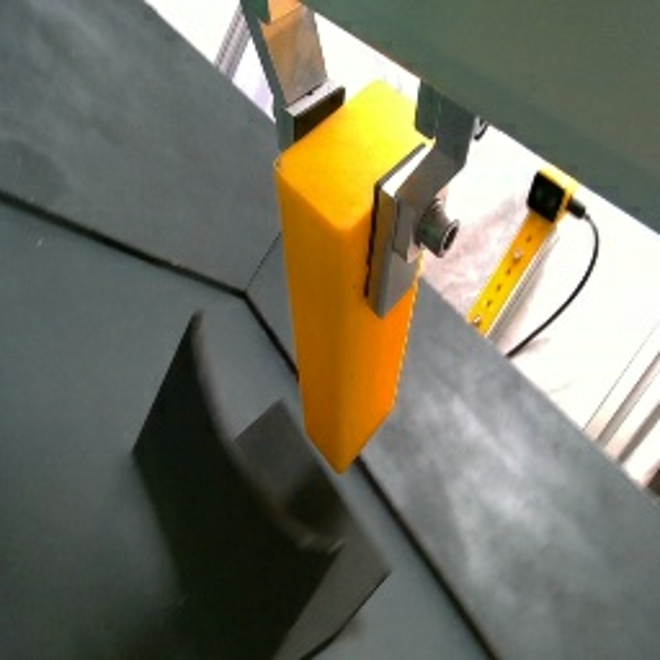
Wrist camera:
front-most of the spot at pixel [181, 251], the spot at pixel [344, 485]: the spot at pixel [344, 485]
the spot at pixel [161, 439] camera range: 21.6 centimetres
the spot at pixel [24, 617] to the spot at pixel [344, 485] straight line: 25.0 centimetres
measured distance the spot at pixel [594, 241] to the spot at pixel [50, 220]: 56.5 centimetres
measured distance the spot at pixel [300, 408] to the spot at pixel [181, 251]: 18.6 centimetres
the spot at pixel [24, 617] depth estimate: 14.4 centimetres
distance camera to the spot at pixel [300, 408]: 41.0 centimetres
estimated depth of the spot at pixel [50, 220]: 34.4 centimetres
